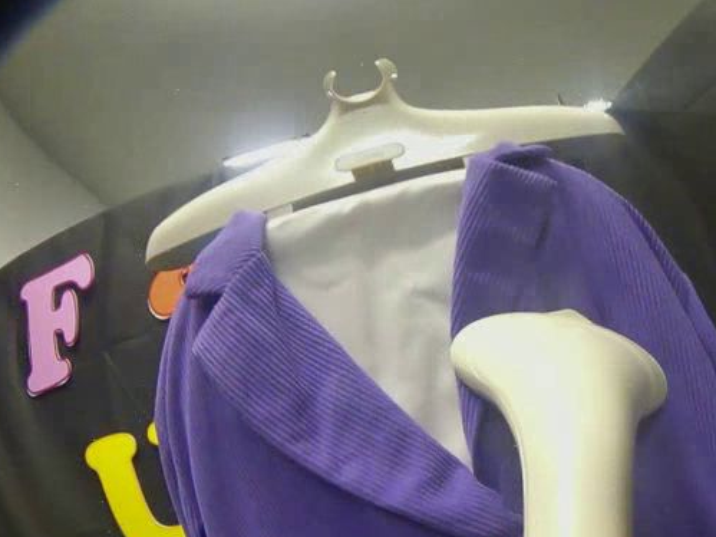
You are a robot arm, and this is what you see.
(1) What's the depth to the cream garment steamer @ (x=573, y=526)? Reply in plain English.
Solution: The cream garment steamer @ (x=573, y=526) appears at a camera distance of 3.6in.
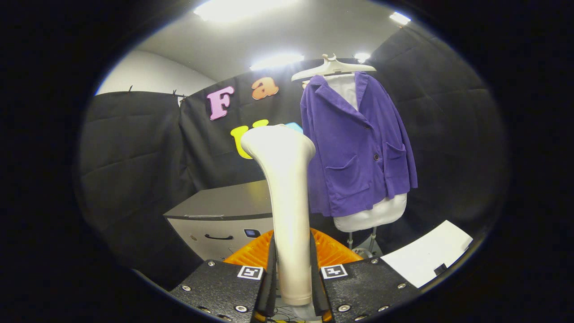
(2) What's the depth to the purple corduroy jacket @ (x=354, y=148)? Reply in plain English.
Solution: The purple corduroy jacket @ (x=354, y=148) appears at a camera distance of 19.0in.
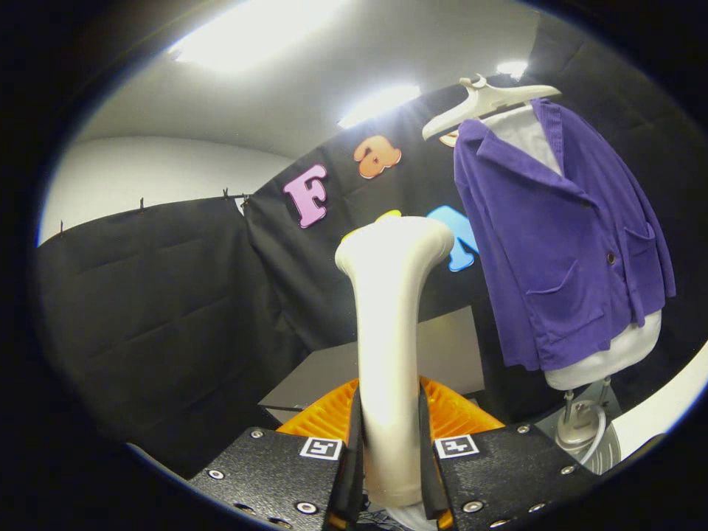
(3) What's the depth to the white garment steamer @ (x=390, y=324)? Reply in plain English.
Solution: The white garment steamer @ (x=390, y=324) appears at a camera distance of 4.8in.
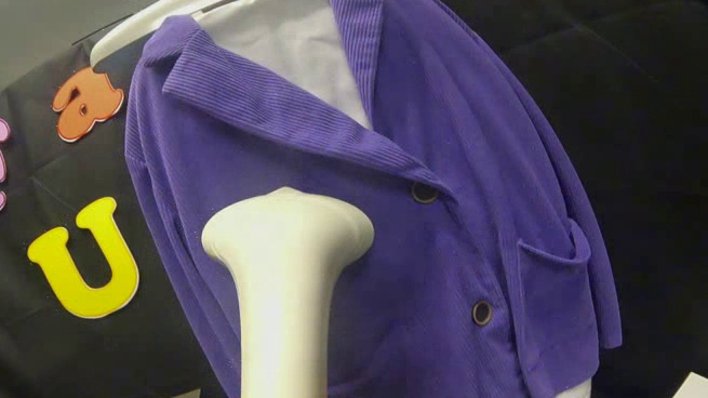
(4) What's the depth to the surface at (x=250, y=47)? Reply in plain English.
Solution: The surface at (x=250, y=47) appears at a camera distance of 11.4in.
